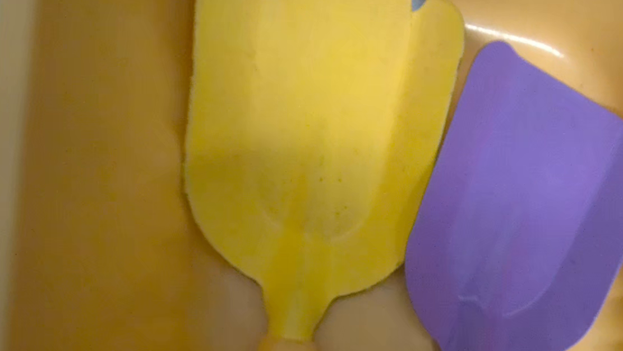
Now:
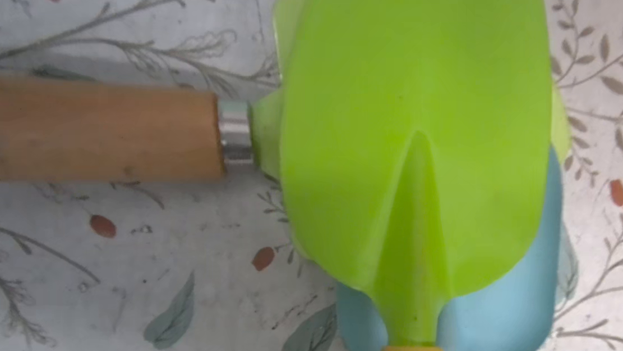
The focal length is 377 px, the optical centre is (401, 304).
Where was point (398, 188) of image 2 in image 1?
moved
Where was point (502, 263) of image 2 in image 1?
moved
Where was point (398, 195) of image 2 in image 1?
moved
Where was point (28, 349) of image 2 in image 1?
out of view
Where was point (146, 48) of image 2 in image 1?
out of view
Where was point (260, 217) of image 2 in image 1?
out of view
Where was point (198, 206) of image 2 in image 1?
out of view
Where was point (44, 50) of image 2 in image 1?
out of view
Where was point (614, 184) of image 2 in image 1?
out of view
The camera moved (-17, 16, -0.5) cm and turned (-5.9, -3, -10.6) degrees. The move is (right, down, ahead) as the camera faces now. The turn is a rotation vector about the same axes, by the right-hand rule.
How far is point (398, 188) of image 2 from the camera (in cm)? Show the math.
Same point in image 1: it moved, so can't triangulate
Estimated depth ≈ 8.9 cm
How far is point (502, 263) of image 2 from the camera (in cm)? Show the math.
Same point in image 1: it moved, so can't triangulate
Estimated depth ≈ 9.9 cm
